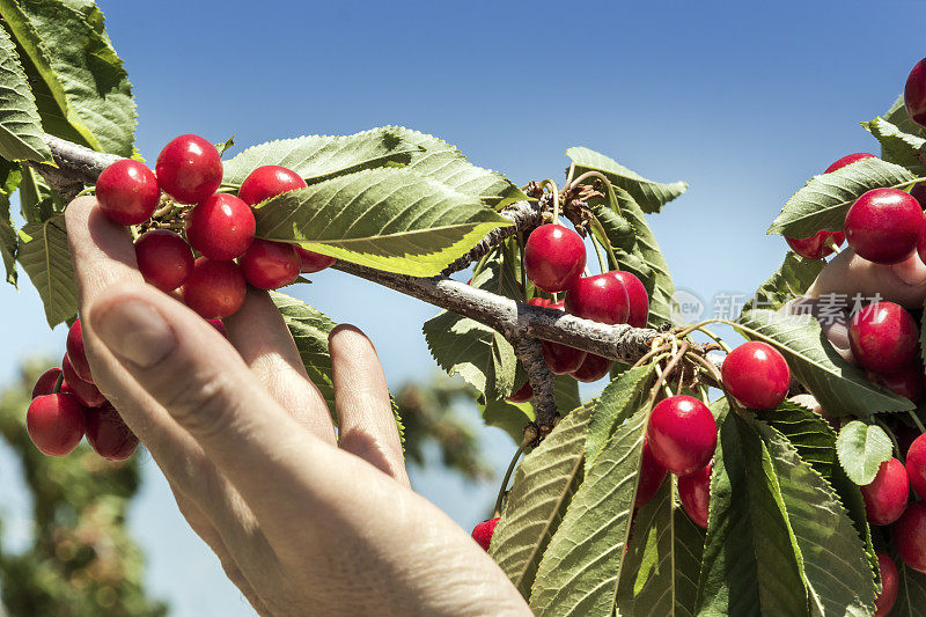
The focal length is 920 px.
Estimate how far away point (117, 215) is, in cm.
27.3
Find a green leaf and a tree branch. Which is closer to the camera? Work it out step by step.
Green leaf: pixel (380, 221), depth ≈ 27.2 cm
Tree branch: pixel (442, 288), depth ≈ 32.5 cm
Comparison: 27.2 < 32.5
Closer to the camera: green leaf
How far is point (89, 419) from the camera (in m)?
0.37
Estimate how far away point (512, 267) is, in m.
0.41
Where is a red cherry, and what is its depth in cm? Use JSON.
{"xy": [682, 434], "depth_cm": 27.8}
